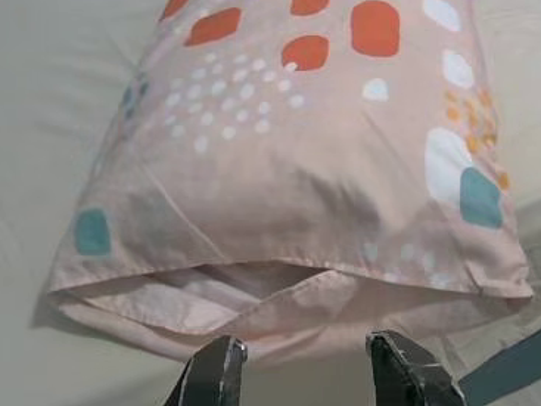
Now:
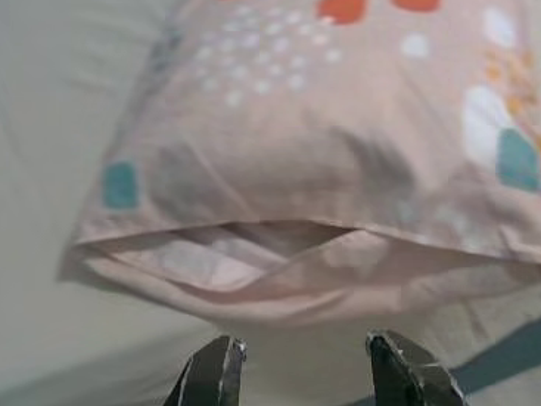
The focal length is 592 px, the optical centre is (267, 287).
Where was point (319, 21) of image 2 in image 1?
[283, 67]
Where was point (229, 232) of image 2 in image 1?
[202, 274]
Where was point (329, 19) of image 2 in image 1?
[293, 66]
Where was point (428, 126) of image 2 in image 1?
[391, 167]
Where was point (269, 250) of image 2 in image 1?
[241, 291]
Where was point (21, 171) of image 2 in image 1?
out of view
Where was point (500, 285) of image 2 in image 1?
[469, 319]
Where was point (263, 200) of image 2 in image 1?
[234, 242]
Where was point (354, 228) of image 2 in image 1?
[324, 268]
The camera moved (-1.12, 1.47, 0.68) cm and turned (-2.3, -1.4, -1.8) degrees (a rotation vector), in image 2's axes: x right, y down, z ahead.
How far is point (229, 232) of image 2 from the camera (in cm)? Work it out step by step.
Same point in image 1: (202, 274)
Lens distortion: small
Without the rotation = (202, 274) rotated by (2.3, 1.4, 1.8) degrees = (217, 248)
Shift in y = 248 - 232 = 16 px
Pixels from centre = 248 - 287 = -39 px
Depth = (focal length × move down - pixels from centre × move ahead) / shift = (592 × 1.47 - (-39) × 0.68) / 16 = (870.24 - (-26.52)) / 16 = 896.76 / 16 = 56.0 cm
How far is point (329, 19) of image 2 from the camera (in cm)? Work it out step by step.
Same point in image 1: (293, 66)
Lens distortion: small
Without the rotation = (293, 66) rotated by (2.3, 1.4, 1.8) degrees = (315, 39)
Shift in y = 39 - 19 = 20 px
Pixels from centre = 39 - 287 = -248 px
Depth = (focal length × move down - pixels from centre × move ahead) / shift = (592 × 1.47 - (-248) × 0.68) / 20 = (870.24 - (-168.64)) / 20 = 1038.88 / 20 = 51.9 cm
